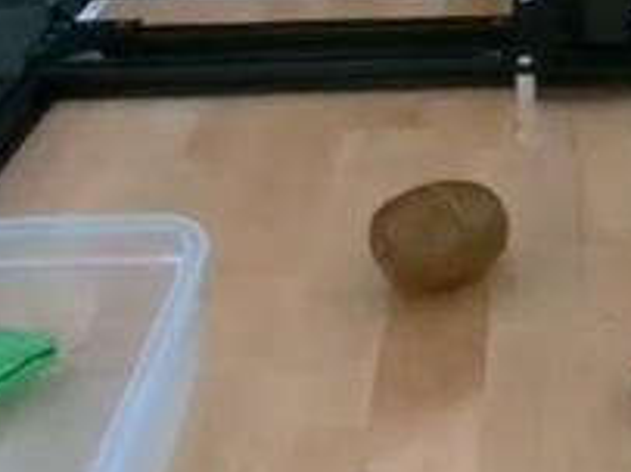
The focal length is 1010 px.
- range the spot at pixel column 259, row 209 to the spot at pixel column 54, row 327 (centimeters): 13
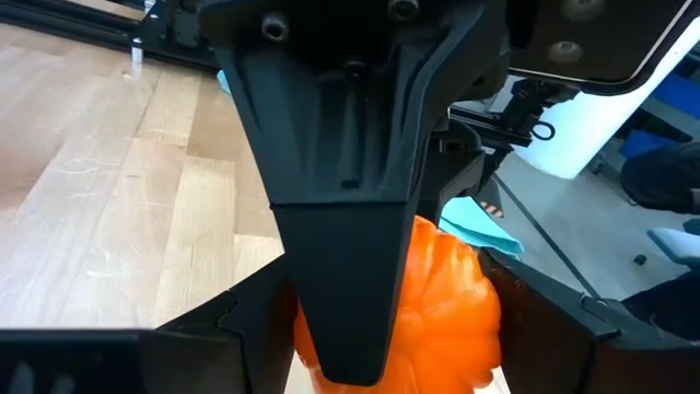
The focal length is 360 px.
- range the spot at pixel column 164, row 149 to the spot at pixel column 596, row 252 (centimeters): 261
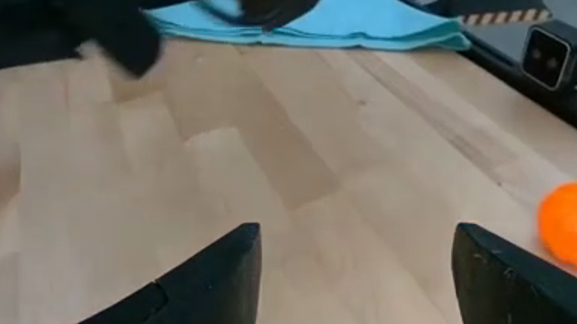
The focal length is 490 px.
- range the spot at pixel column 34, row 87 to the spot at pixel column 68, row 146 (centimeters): 15
